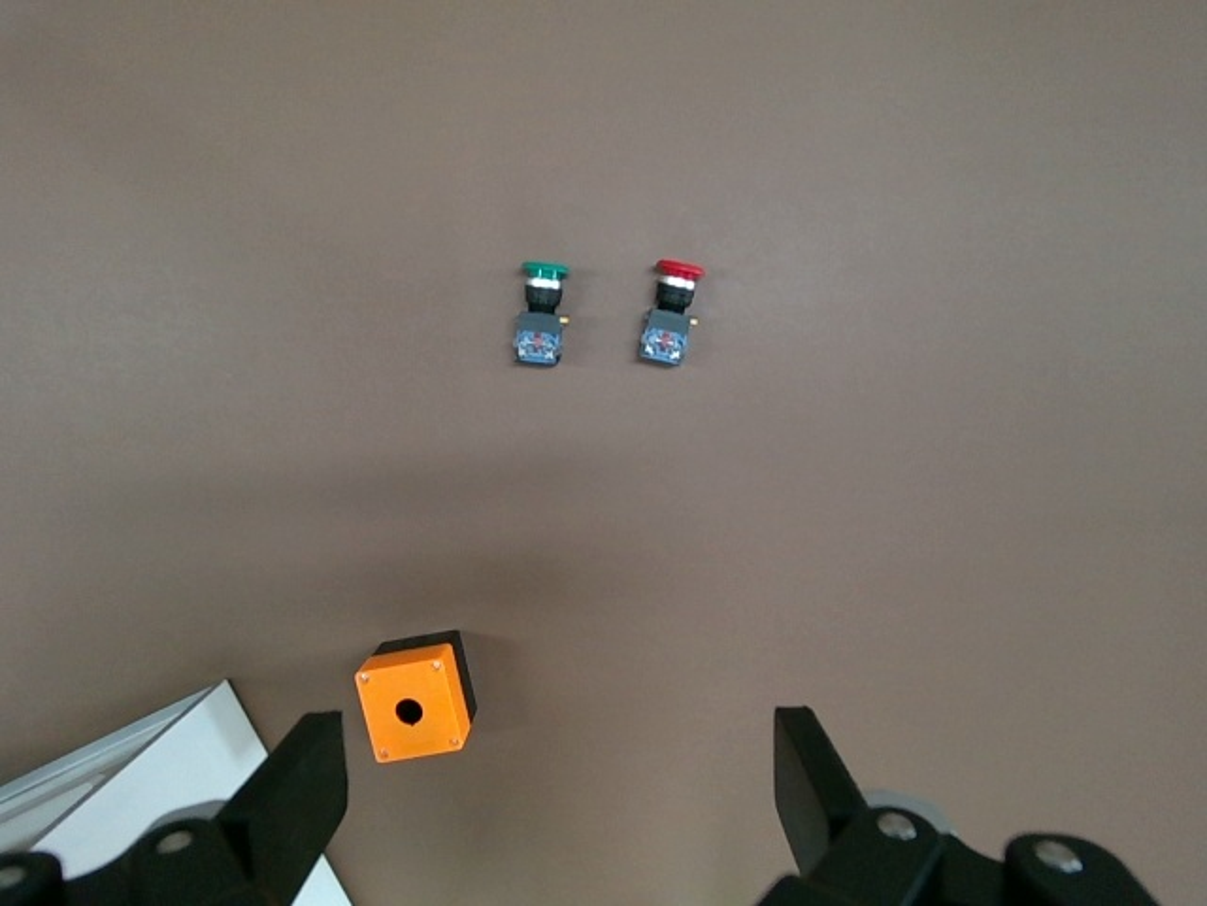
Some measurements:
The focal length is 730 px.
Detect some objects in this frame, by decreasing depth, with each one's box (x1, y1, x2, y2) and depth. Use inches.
- orange box: [356, 630, 475, 763]; 22.6 in
- white box: [0, 681, 351, 906]; 21.7 in

